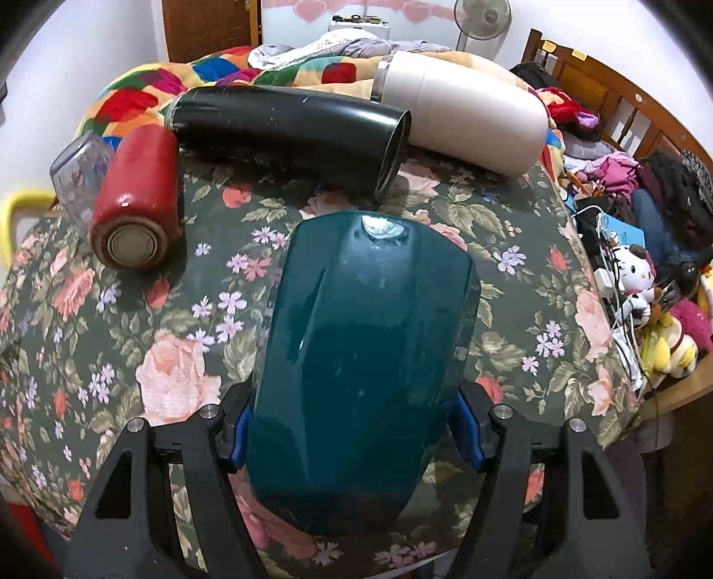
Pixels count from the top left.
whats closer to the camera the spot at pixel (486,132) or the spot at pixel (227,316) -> the spot at pixel (227,316)
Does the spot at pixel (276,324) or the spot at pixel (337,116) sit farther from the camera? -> the spot at pixel (337,116)
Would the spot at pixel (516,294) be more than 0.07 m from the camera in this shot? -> yes
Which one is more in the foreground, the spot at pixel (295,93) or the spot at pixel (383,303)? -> the spot at pixel (383,303)
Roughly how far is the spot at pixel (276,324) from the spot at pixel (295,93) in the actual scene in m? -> approximately 0.151 m
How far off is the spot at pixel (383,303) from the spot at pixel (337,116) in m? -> approximately 0.121 m
